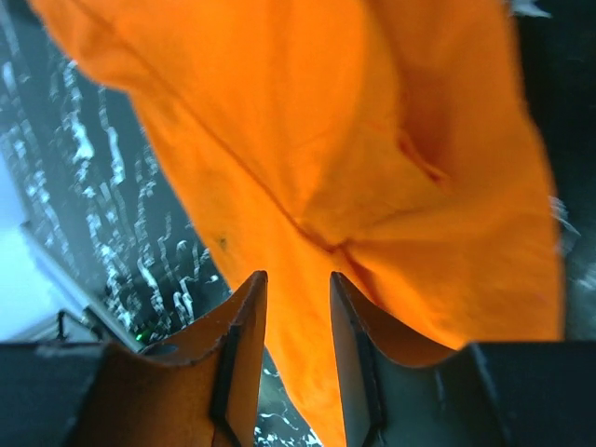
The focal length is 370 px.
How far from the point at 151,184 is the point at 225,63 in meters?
0.148

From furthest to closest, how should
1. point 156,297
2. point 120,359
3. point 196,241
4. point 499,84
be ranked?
1. point 156,297
2. point 196,241
3. point 499,84
4. point 120,359

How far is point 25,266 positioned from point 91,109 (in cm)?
58.7

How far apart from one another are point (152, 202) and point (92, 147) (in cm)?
8.0

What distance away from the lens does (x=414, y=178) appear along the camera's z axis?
0.445 ft

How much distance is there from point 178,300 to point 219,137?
0.214m

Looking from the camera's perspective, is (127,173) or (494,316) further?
(127,173)

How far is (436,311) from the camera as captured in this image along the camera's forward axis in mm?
153

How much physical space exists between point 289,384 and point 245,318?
0.628 feet

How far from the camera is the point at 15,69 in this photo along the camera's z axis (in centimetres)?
33.6

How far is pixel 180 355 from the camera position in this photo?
0.066m

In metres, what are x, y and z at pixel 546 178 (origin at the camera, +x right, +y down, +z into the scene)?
(0.078, -0.016, 0.115)

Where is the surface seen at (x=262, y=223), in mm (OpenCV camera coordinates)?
(-21, -2, 195)

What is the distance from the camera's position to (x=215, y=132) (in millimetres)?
185

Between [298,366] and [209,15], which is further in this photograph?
[298,366]

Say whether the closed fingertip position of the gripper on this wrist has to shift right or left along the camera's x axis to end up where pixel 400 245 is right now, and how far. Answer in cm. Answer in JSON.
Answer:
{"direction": "right", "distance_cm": 4.4}

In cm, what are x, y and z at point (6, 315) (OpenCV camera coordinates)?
(-60.0, 17.8, 73.3)

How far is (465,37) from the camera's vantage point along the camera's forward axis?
0.358 feet

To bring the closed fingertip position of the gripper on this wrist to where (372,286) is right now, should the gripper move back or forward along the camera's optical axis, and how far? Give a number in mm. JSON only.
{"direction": "forward", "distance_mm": 21}

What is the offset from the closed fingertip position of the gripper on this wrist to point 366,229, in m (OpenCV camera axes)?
(0.030, -0.018, 0.011)

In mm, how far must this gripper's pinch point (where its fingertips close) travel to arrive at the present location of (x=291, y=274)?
54

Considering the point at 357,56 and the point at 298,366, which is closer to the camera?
the point at 357,56

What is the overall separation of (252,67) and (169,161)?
3.78 inches

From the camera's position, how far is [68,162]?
0.360m

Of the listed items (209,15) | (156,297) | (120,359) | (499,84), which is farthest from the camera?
(156,297)

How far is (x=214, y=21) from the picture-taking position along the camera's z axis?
0.515 ft

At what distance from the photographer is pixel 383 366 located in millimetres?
56
